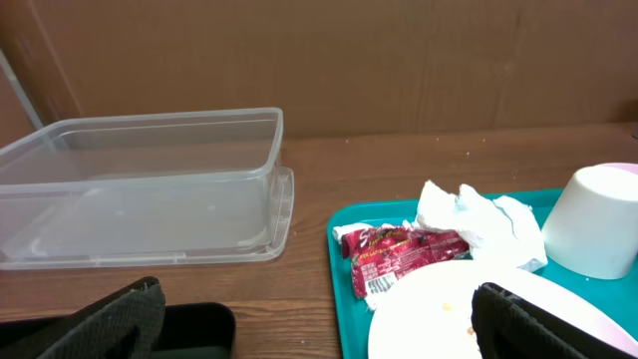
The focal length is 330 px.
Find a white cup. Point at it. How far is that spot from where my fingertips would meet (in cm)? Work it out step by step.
Where the fingertips would meet: pixel (317, 295), depth ≈ 9.5 cm
White cup: pixel (590, 228), depth ≈ 28.1 cm
Forward = object depth - fingertip depth = 28.1 - 9.5 = 18.6 cm
Right of the fingertips ≈ 23.8 cm
Down from the fingertips ≈ 0.8 cm
Total distance = √(forward² + right² + down²) = √(18.6² + 23.8² + 0.8²) = 30.2 cm
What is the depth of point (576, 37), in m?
0.533
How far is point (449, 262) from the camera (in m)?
0.287
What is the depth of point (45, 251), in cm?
34.8
